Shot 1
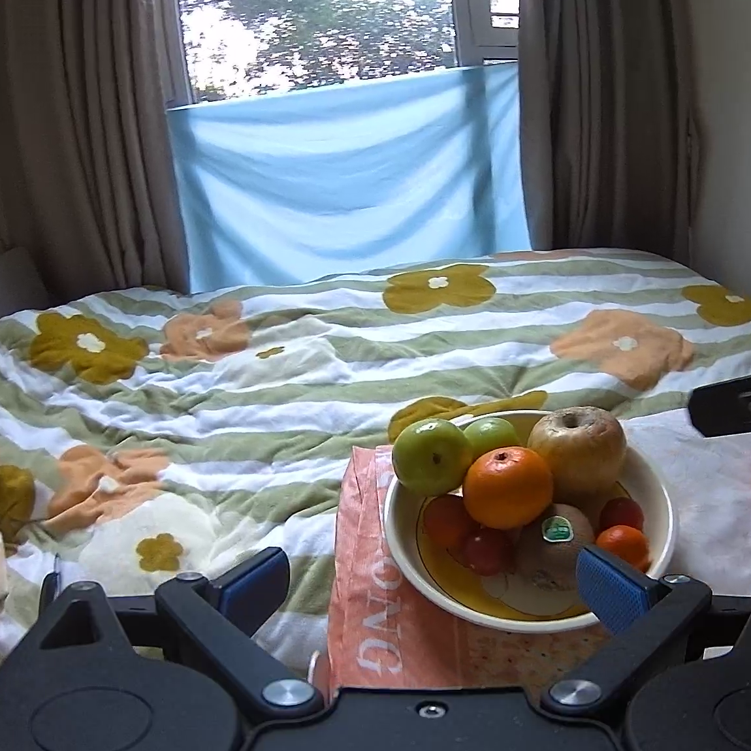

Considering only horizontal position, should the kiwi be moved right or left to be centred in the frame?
Left
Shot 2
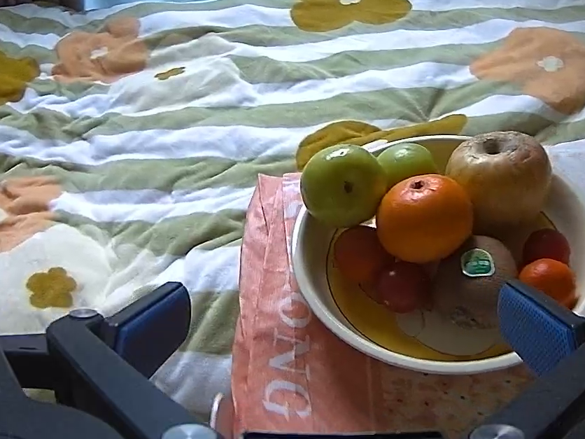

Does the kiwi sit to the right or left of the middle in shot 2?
Right
